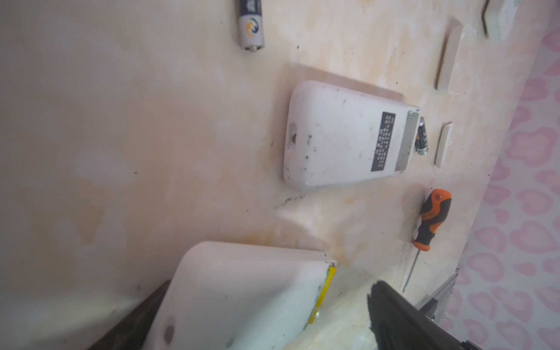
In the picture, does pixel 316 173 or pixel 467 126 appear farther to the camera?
pixel 467 126

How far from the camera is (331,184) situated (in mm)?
120

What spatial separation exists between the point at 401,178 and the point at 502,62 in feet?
0.999

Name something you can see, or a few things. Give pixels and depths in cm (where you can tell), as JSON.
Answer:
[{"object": "screwdriver", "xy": [432, 218], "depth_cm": 26.6}, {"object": "black battery", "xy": [251, 23], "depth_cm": 8.0}, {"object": "open remote", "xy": [242, 294]}, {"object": "yellow battery", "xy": [324, 291]}]

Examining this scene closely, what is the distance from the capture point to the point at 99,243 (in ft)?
0.239

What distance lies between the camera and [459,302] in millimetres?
626

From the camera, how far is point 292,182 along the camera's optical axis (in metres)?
0.110

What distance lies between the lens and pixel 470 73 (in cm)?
26.4

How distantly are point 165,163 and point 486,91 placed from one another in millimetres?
452

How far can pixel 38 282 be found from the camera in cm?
6.5

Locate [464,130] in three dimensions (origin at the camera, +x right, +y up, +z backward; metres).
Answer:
(0.268, 0.060, -0.307)

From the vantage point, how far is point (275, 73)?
0.329ft

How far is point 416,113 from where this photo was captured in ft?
0.530

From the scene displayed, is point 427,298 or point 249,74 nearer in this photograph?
point 249,74

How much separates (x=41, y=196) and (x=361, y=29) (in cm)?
16.9

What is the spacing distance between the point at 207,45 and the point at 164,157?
0.147 feet

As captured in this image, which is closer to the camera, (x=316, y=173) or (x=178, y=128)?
(x=178, y=128)

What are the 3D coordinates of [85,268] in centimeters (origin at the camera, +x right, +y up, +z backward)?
(-7.2, -3.2, -7.2)
